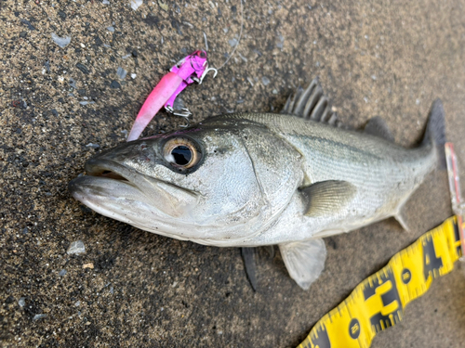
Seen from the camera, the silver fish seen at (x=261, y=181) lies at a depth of 34.3 cm.
